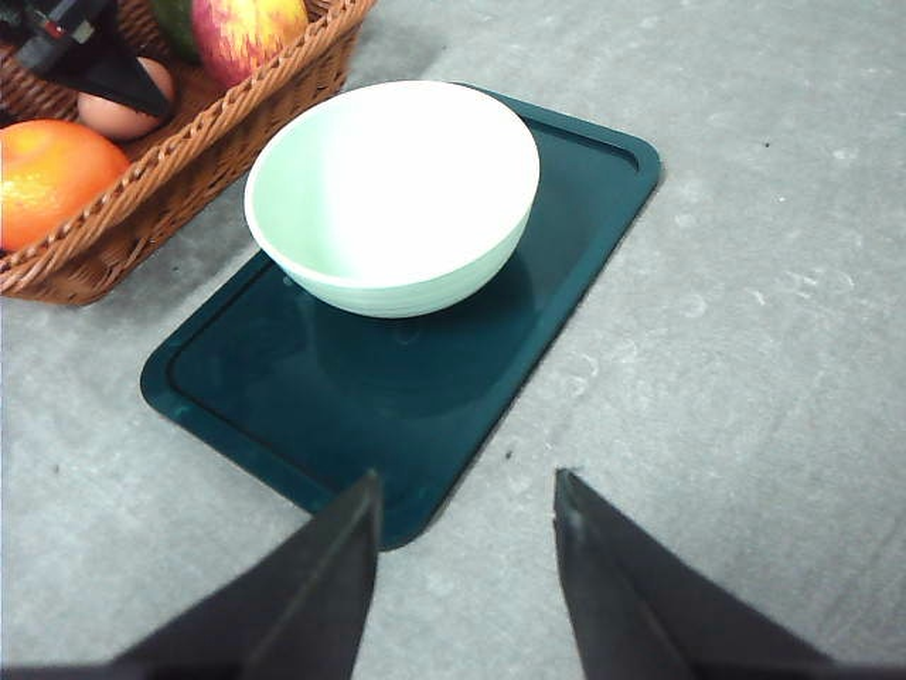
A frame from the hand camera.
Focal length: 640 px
Input: If this photo were rotated a quarter turn anticlockwise, which part would the tray located at (316, 395) end up in, bottom or top?
Output: bottom
Input: If I flick the egg located at (121, 123) sideways toward whichever left-or-right border of the image is closest, does it go left or right?
Output: left
